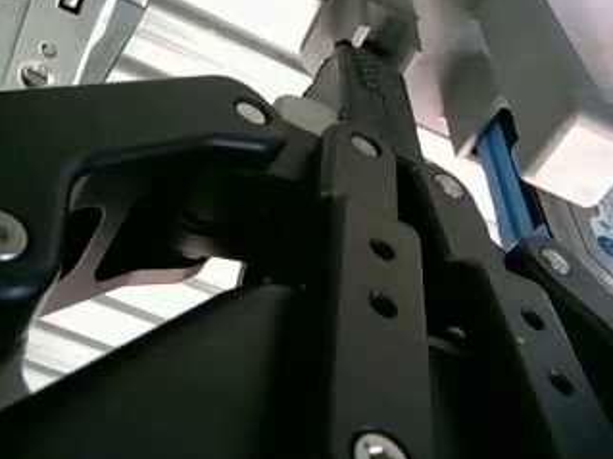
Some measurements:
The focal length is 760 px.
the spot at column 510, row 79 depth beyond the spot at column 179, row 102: 174 mm
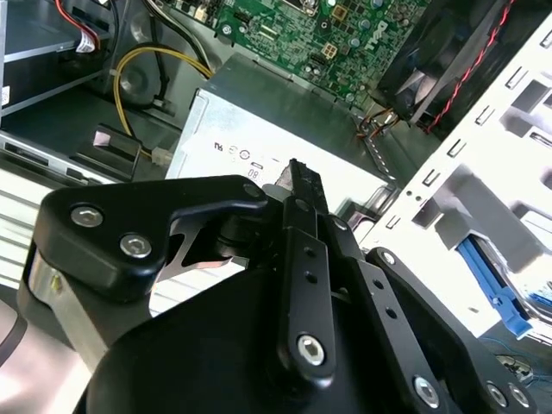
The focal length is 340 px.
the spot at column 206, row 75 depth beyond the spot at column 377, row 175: 87 mm
